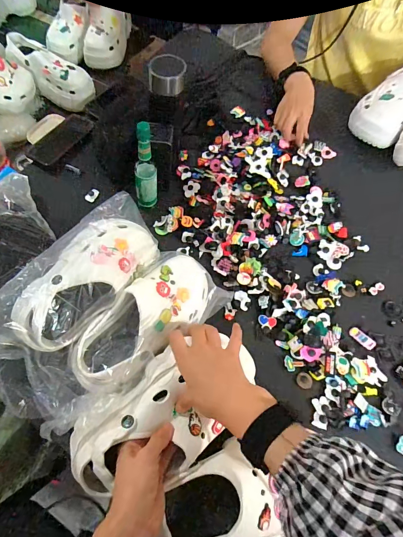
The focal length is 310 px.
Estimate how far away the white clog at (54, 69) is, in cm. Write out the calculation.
Edges: (5, 49), (92, 100)
True span ≈ 27.6 cm
Apparent span = sqrt((92 - 5)^2 + (100 - 49)^2) = 101 px
Depth = focal length * true span / apparent span = 310 * 27.6 / 101 = 84.7 cm
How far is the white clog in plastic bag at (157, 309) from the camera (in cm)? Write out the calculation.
Edges: (75, 376), (206, 271)
True span ≈ 24.7 cm
Apparent span = sqrt((206 - 75)^2 + (376 - 271)^2) = 168 px
Depth = focal length * true span / apparent span = 310 * 24.7 / 168 = 45.6 cm
